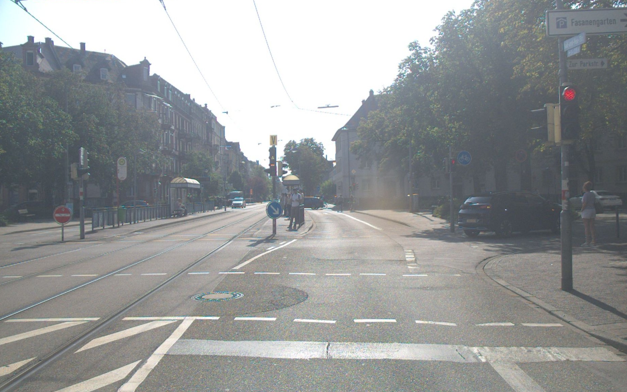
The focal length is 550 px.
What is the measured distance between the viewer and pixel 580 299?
777 cm

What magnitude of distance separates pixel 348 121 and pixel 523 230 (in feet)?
196

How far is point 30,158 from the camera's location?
137 feet

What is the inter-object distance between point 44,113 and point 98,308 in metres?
36.4

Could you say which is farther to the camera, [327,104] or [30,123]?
[327,104]

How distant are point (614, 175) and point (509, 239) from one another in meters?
41.3

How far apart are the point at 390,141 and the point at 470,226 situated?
38857 millimetres

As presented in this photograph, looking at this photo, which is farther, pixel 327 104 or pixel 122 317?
pixel 327 104

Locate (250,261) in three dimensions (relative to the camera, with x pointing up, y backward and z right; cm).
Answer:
(-144, -1268, -147)

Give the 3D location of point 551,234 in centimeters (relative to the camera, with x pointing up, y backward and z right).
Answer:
(-130, -1906, 835)

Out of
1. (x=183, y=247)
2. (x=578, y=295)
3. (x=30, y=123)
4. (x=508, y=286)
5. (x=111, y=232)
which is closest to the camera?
(x=578, y=295)

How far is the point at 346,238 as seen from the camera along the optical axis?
65.4 feet

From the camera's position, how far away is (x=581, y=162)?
5051 cm

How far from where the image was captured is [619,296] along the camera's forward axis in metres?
7.79

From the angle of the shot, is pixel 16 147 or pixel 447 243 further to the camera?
pixel 16 147

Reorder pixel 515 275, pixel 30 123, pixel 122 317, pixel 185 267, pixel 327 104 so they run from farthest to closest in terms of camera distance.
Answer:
pixel 327 104 > pixel 30 123 > pixel 185 267 > pixel 515 275 > pixel 122 317

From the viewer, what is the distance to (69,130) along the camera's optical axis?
131 ft

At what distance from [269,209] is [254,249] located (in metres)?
4.99

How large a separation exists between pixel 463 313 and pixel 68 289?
653 cm

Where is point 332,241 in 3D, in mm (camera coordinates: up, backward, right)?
(-1459, -18536, 640)

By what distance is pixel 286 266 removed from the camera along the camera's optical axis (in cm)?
1173

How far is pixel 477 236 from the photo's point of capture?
63.8ft

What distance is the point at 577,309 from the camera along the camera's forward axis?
726cm
